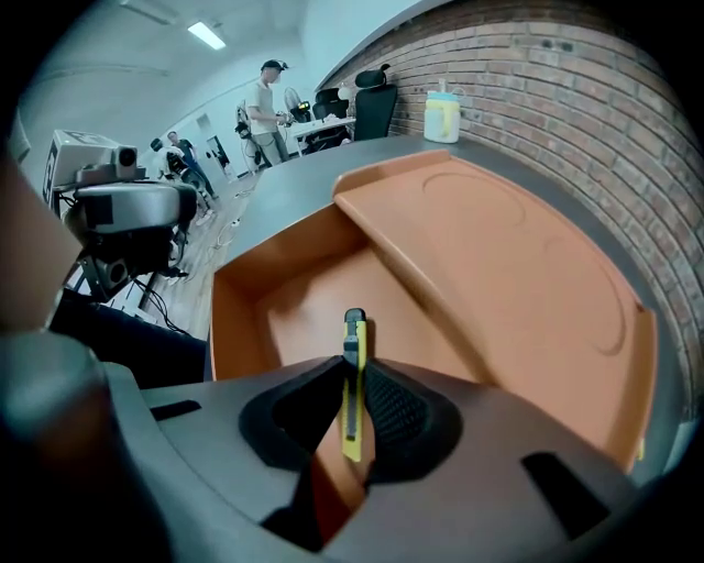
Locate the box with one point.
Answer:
(528, 287)

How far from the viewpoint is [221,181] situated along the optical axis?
271.5 cm

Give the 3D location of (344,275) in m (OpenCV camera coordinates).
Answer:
(-0.008, -0.002, 0.157)

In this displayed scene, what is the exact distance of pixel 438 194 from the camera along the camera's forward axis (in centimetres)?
10.6

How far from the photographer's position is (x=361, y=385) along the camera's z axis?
10.4cm

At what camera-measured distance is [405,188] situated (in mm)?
116

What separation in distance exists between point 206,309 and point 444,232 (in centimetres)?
159.4

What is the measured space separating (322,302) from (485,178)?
18.6 cm

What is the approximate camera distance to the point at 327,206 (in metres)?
0.130

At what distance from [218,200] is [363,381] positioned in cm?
386.5

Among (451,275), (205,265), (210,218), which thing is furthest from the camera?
(210,218)

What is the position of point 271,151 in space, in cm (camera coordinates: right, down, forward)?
(-98.0, -152.4, 158.5)

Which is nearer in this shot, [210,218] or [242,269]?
[242,269]

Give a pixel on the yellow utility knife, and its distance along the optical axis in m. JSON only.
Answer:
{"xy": [352, 344], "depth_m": 0.112}

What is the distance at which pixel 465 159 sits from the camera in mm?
313

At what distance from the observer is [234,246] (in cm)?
24.3

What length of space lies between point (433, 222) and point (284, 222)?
23.4cm

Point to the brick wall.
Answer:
(550, 78)

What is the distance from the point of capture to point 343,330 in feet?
0.421

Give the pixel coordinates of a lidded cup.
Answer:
[442,116]

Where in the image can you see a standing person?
[265,105]

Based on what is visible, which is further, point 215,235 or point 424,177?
point 215,235
